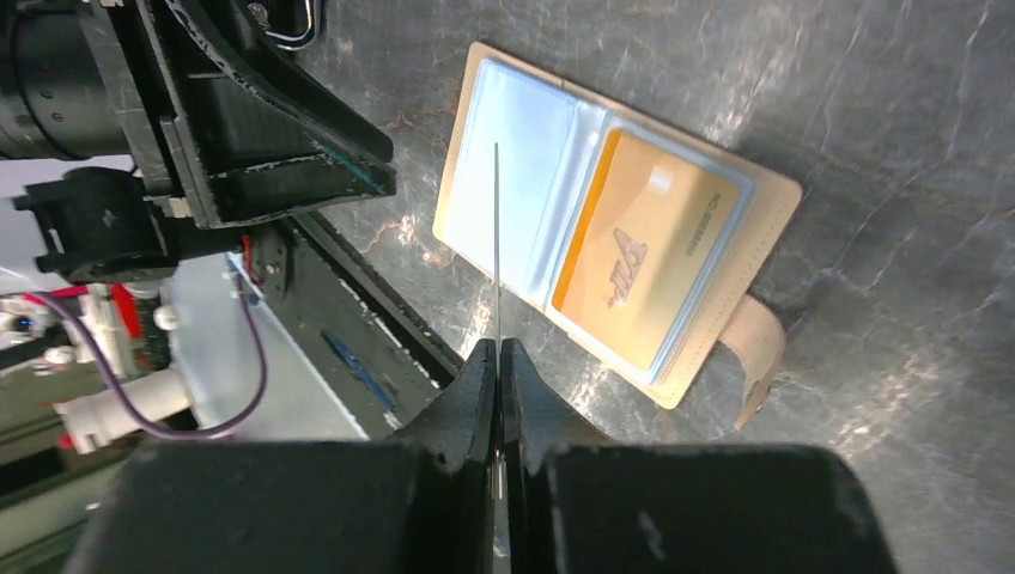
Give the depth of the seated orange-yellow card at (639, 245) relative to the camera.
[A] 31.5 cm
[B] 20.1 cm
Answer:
B
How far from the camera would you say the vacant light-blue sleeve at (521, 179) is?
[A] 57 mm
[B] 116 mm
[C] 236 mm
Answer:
C
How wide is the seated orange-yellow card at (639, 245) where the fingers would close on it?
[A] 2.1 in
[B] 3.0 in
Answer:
A
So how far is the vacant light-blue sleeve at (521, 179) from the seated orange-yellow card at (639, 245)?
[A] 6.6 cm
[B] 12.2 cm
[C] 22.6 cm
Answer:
A
